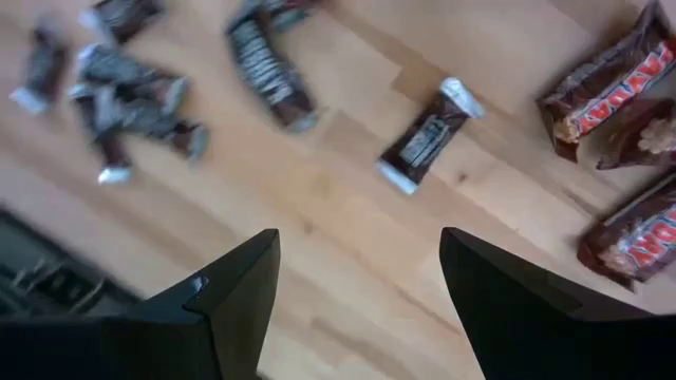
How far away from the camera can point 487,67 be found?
0.645 ft

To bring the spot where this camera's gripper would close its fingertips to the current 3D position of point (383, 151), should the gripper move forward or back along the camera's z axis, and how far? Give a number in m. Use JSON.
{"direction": "forward", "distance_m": 0.121}

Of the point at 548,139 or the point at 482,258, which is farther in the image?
the point at 548,139

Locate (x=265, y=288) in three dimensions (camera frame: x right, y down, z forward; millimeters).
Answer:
(-18, 26, 89)

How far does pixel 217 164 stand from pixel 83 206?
15.6 centimetres

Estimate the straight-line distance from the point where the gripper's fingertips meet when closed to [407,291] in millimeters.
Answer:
178

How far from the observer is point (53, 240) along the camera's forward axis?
344 millimetres

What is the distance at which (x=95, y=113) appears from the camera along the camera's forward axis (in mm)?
261

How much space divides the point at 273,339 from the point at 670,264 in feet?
0.992

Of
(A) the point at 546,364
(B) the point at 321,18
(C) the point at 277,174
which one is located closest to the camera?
(A) the point at 546,364

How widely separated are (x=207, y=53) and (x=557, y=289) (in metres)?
0.239

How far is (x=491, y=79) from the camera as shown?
0.199 m

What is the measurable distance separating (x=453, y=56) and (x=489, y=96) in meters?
0.032

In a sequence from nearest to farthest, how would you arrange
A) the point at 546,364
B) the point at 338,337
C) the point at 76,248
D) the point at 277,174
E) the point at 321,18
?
the point at 546,364 → the point at 321,18 → the point at 277,174 → the point at 338,337 → the point at 76,248

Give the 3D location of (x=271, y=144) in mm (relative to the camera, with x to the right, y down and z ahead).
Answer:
(-47, -31, 247)

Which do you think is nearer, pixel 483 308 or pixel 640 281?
pixel 483 308

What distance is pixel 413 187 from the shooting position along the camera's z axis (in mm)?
229

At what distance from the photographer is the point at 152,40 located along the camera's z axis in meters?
0.238

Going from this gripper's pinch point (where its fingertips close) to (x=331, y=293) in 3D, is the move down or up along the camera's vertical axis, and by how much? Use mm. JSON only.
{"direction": "down", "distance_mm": 71}

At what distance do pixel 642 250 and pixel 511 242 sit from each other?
0.227 ft

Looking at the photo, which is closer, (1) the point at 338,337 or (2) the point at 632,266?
(2) the point at 632,266

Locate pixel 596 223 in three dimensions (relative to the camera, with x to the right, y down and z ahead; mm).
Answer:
(165, 23, 215)

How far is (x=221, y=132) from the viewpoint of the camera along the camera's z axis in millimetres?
253

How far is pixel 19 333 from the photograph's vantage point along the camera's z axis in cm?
3.4

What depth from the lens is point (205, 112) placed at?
250mm

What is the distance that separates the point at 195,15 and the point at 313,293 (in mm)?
228

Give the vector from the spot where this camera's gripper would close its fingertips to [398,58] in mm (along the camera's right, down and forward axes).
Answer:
(27, -96, 97)
